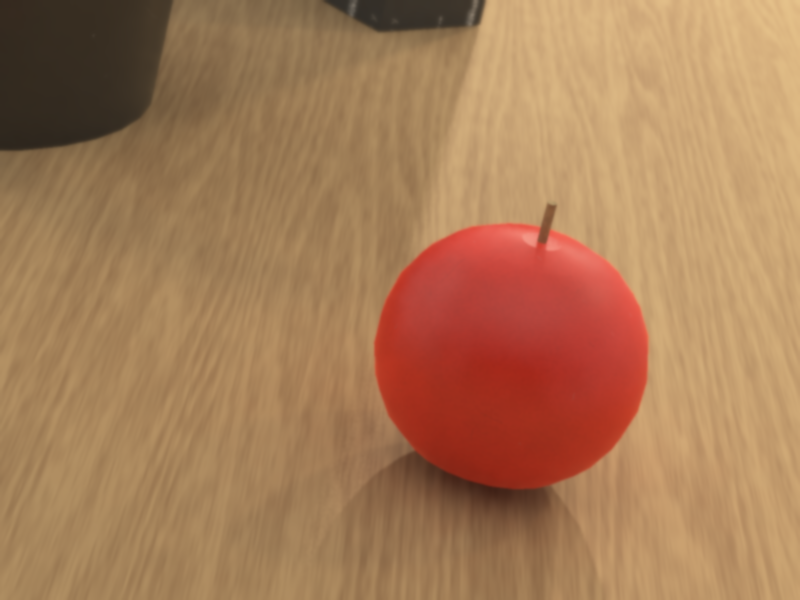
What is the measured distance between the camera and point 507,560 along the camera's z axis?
507 mm

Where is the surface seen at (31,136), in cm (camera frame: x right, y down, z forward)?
(-11.1, -4.9, 66.3)

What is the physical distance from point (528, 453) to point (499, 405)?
0.049 feet

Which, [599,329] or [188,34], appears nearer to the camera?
[599,329]

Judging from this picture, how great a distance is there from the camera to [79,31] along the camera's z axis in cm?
65.5

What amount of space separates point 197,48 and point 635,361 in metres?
0.312

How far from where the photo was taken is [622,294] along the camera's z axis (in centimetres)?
52.1

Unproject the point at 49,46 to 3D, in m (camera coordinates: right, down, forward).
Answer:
(-0.104, -0.075, 0.651)

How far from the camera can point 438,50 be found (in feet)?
2.763

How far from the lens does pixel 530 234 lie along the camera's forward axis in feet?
1.722

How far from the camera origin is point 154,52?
0.700 metres

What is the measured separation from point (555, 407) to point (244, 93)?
0.916ft

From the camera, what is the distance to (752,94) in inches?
34.67

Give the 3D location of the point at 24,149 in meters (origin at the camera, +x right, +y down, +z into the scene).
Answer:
(-0.113, -0.045, 0.663)

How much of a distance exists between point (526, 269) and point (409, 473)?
2.41 inches

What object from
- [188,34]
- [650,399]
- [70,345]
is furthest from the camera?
[188,34]

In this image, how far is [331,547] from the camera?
0.495 metres

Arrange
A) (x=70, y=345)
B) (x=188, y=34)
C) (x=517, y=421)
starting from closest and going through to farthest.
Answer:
(x=517, y=421) < (x=70, y=345) < (x=188, y=34)

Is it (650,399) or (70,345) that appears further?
(650,399)

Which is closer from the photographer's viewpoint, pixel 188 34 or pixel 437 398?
pixel 437 398

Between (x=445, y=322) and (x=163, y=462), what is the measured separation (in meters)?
0.074

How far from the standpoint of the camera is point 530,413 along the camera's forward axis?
0.504 m

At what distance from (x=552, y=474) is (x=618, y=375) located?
0.029m
